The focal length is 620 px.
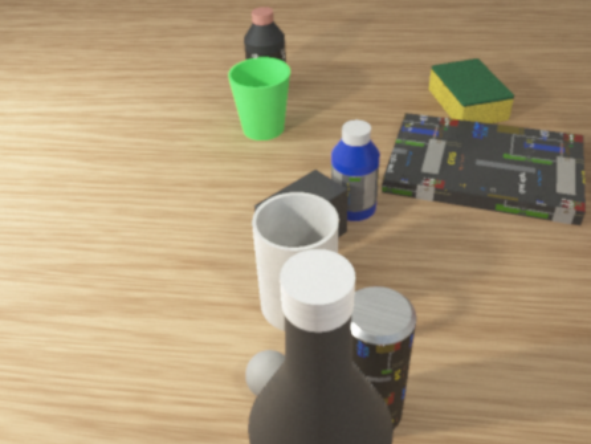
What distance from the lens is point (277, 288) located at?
0.566 m

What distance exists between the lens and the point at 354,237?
70.0 centimetres

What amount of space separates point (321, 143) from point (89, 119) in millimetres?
352

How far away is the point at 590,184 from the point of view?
0.754 m

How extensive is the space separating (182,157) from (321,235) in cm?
30.2

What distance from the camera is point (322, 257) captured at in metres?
0.258

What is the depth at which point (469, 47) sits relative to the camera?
102.2 cm

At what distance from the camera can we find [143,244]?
70.3 centimetres

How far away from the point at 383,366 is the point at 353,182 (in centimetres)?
27.3

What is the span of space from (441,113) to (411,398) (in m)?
0.463

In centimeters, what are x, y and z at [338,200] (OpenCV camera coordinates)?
(4.6, -2.3, 66.2)

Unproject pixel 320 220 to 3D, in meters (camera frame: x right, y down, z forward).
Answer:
(0.023, -0.001, 0.592)

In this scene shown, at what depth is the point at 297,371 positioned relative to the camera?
0.903ft

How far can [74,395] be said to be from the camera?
1.831 ft

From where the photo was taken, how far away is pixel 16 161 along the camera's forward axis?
2.739 feet

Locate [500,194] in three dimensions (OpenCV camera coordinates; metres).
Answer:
(0.232, -0.032, 0.716)
